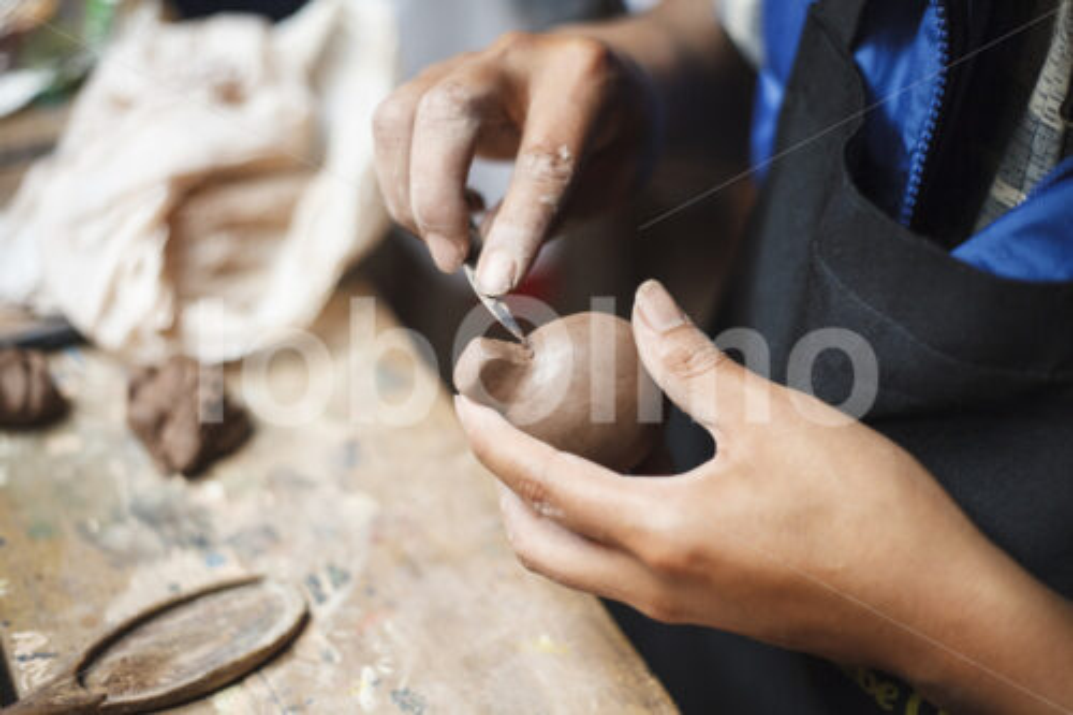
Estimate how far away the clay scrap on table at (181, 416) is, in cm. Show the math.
Opposite edges: (142, 368), (205, 469)
Real size ≈ 3.9 cm
Apparent size = √((205 − 142)² + (469 − 368)²) = 119 px
Focal length ≈ 1470 px
Depth = focal length × real size / apparent size = 1470 × 3.9 / 119 = 48.2 cm
